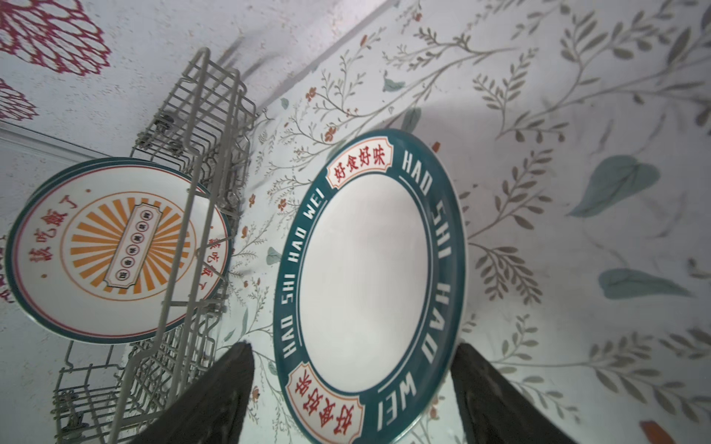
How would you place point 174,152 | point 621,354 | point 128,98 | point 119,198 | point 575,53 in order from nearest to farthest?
point 621,354 → point 575,53 → point 119,198 → point 128,98 → point 174,152

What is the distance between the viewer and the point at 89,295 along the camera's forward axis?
247 millimetres

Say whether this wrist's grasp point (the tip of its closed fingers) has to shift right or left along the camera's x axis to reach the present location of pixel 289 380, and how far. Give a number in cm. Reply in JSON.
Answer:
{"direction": "left", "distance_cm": 4.4}

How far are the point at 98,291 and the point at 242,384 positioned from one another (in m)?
0.275

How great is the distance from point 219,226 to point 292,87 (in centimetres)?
19.7

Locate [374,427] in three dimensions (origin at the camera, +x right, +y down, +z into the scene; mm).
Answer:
(11, 99, 124)

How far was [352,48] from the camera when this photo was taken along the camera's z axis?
0.852ft

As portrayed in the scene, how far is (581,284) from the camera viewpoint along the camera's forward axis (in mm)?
107

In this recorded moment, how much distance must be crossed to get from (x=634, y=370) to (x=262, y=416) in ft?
0.818

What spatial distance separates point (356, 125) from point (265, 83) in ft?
0.820

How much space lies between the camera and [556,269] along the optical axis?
0.114 m

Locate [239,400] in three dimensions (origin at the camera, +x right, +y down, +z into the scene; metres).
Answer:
(-0.039, 0.059, 0.085)

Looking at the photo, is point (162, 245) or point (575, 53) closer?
point (575, 53)

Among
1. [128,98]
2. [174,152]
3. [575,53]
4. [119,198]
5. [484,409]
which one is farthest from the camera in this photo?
[174,152]

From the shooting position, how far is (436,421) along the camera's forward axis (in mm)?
131

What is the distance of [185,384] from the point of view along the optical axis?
1.028ft

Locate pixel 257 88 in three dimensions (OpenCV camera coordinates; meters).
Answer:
(-0.155, -0.194, 0.404)

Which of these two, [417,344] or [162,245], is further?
[162,245]

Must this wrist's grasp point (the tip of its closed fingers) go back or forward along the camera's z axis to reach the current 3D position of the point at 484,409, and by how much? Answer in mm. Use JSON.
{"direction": "back", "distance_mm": 21}

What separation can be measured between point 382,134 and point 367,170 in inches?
1.10

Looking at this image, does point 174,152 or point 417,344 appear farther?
point 174,152

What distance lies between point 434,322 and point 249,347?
0.248 feet

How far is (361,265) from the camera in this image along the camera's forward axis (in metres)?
0.178

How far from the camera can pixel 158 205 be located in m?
0.295

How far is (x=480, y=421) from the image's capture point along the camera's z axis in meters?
0.079

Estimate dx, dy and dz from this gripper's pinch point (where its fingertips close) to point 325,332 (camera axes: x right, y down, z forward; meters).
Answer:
(-0.019, 0.030, 0.089)

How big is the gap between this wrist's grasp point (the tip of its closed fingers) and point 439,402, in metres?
0.073
